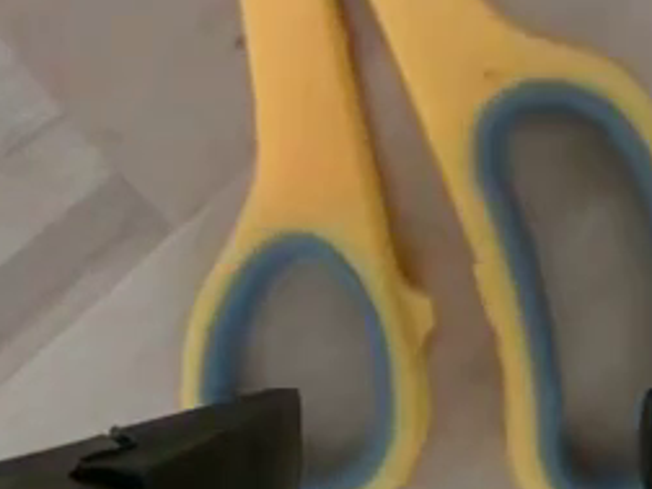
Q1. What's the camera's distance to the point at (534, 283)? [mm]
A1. It's roughly 120 mm from the lens.

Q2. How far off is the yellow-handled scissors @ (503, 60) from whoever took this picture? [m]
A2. The yellow-handled scissors @ (503, 60) sits about 0.115 m away.

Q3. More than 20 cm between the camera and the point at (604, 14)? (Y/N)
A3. N

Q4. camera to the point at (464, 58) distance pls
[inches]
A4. Roughly 4.6 in from the viewpoint.

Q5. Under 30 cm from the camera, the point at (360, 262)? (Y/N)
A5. Y

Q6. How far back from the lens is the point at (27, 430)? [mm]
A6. About 141 mm.

